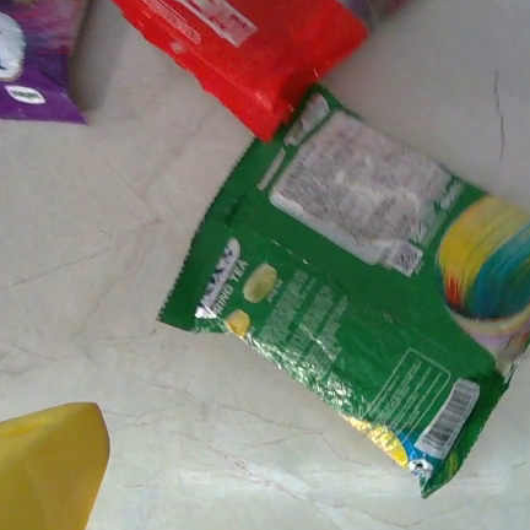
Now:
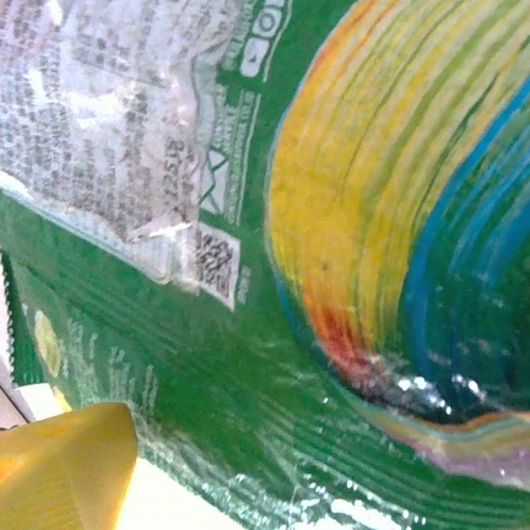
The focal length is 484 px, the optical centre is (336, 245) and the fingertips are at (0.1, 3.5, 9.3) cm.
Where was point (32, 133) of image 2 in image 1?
[321, 191]
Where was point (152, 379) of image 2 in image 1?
[344, 302]
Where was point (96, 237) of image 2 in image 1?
[335, 239]
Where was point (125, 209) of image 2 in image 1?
[361, 232]
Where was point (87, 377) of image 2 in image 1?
[294, 300]
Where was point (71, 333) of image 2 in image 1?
[297, 277]
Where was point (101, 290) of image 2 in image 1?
[330, 261]
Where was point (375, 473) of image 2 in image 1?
[447, 338]
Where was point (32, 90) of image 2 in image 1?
[335, 177]
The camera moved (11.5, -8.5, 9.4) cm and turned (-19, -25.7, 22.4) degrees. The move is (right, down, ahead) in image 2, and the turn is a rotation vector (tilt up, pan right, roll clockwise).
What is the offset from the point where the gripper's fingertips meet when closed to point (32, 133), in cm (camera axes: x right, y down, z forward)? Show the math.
Match in image 1: (321, 191)
Lens distortion: small
With the camera's turn undone = (321, 191) rotated by (19, 25.7, -22.4) degrees = (496, -31)
Parallax in x = 496 - 32 = 464 px
Pixels from centre = 496 - 336 = 160 px
Depth = (focal length * move right - pixels from centre * move ahead) / parallax = (484 * 11.5 - 160 * 9.4) / 464 = (5566 - 1504) / 464 = 4062 / 464 = 8.8 cm
Right of the camera = (x - centre x) * depth / focal length = (32 - 336) * 8.8 / 484 = -5.5 cm
Down from the camera = (y - centre y) * depth / focal length = (133 - 245) * 8.8 / 484 = -2.0 cm
From the fingertips = (right, down, depth) - fingertips = (-5.5, -2.0, 8.8) - (0.1, 3.5, 9.3) = (-5.6, -5.5, -0.5) cm
Between the fingers? no
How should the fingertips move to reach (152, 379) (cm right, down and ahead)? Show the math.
Match in image 1: (344, 302)
Lens distortion: small
With the camera's turn undone = (344, 302) rotated by (19, 25.7, -22.4) degrees = (568, 82)
Parallax in x = 568 - 152 = 416 px
Pixels from centre = 568 - 336 = 232 px
Depth = (focal length * move right - pixels from centre * move ahead) / parallax = (484 * 11.5 - 232 * 9.4) / 416 = (5566 - 2180.8) / 416 = 3385.2 / 416 = 8.1 cm
Right of the camera = (x - centre x) * depth / focal length = (152 - 336) * 8.1 / 484 = -3.1 cm
Down from the camera = (y - centre y) * depth / focal length = (379 - 245) * 8.1 / 484 = 2.2 cm
From the fingertips = (right, down, depth) - fingertips = (-3.1, 2.2, 8.1) - (0.1, 3.5, 9.3) = (-3.2, -1.3, -1.2) cm
Between the fingers? maybe
